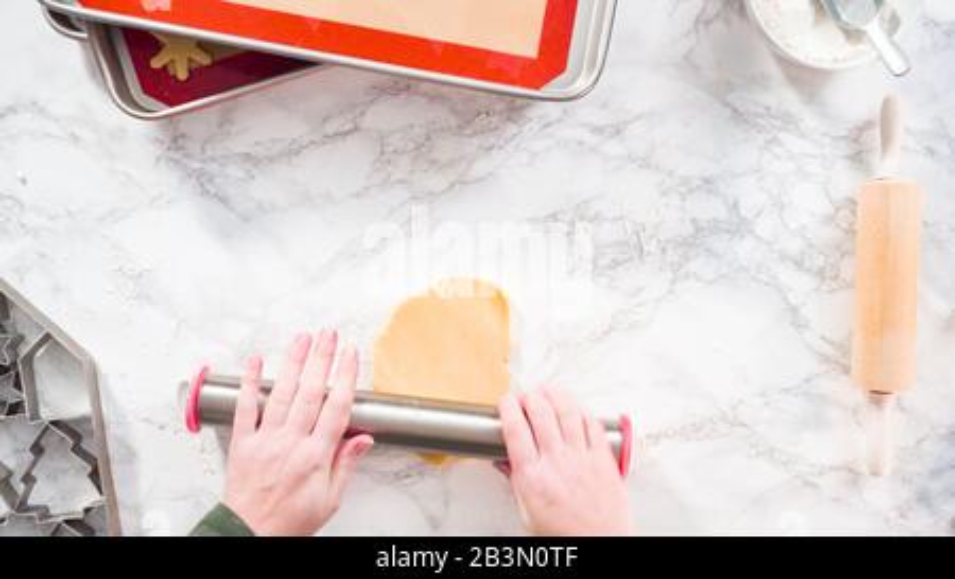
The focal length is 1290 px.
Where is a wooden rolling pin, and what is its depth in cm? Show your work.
Pixel: (888, 287)
Edges: (879, 474), (892, 96)
Apparent size = √((892 - 879)² + (474 - 96)²) = 378 px
Physical size ≈ 32.8 cm
Distance from the camera = focal length × physical size / apparent size = 1290 × 32.8 / 378 = 111.9 cm
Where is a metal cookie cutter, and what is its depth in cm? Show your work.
Pixel: (37, 459)
Edges: (45, 522), (68, 425)
Apparent size = √((68 - 45)² + (522 - 425)²) = 100 px
Physical size ≈ 9.4 cm
Distance from the camera = focal length × physical size / apparent size = 1290 × 9.4 / 100 = 121.3 cm
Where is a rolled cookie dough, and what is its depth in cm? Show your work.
Pixel: (446, 346)
Edges: (372, 380), (508, 317)
Apparent size = √((508 - 372)² + (380 - 317)²) = 150 px
Physical size ≈ 13.6 cm
Distance from the camera = focal length × physical size / apparent size = 1290 × 13.6 / 150 = 117.0 cm
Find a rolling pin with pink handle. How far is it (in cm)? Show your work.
Pixel: (393, 418)
Edges: (181, 393), (631, 448)
Apparent size = √((631 - 181)² + (448 - 393)²) = 453 px
Physical size ≈ 39.3 cm
Distance from the camera = focal length × physical size / apparent size = 1290 × 39.3 / 453 = 111.9 cm
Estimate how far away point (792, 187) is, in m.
1.17
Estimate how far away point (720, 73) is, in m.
1.17
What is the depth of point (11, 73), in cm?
118.0
